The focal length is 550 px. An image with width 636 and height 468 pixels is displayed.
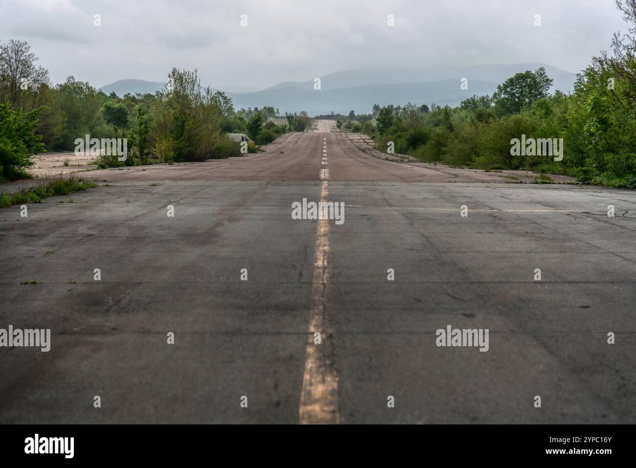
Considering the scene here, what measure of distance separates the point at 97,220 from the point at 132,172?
663 inches

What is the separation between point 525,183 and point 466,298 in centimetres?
1798

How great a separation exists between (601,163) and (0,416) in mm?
24966

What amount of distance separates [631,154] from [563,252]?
15623 mm

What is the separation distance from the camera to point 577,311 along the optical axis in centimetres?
596

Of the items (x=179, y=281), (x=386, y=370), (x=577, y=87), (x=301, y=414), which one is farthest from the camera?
(x=577, y=87)

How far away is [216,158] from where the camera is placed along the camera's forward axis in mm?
49812

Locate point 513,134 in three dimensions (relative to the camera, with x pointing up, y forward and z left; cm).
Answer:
(619, 3416, -1213)

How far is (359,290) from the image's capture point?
662 cm

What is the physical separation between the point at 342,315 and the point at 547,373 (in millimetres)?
2058

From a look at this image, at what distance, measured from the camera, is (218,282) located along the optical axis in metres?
6.95

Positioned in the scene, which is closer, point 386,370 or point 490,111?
point 386,370

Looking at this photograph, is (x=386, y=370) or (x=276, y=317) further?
(x=276, y=317)

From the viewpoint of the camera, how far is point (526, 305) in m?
6.15

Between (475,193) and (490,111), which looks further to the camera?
(490,111)

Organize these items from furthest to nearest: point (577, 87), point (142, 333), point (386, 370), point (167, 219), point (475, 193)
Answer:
point (577, 87) > point (475, 193) > point (167, 219) > point (142, 333) > point (386, 370)

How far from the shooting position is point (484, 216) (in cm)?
1282

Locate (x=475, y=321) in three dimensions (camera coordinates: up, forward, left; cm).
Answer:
(-88, 556, -159)

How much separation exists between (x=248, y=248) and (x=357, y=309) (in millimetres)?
3586

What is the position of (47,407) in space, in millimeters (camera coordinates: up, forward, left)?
(-1189, 3781, 1856)

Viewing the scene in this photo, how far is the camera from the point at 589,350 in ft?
15.9

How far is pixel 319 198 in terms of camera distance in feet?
53.2

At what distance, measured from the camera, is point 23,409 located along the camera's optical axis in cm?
377
